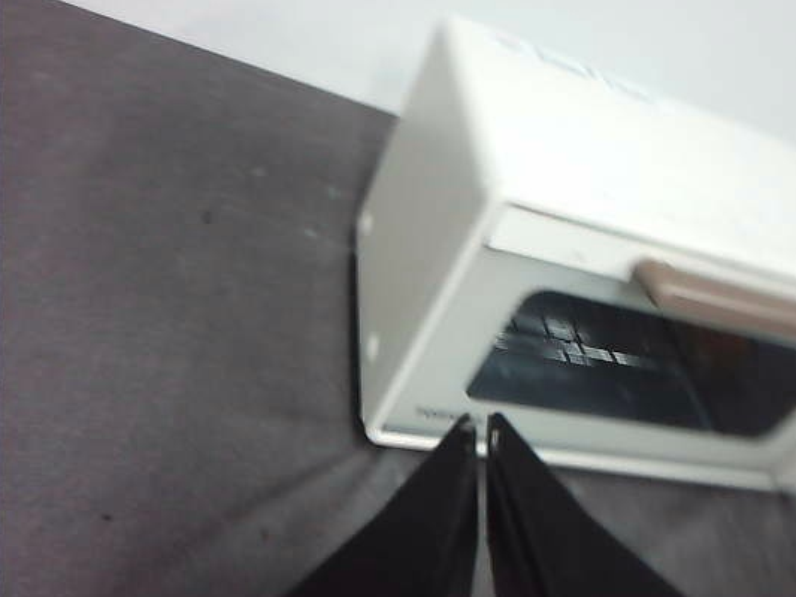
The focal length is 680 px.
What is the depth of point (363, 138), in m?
0.70
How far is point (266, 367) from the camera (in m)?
0.42
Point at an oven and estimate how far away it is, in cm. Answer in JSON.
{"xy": [636, 302], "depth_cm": 33.6}
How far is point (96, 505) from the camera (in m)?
0.32
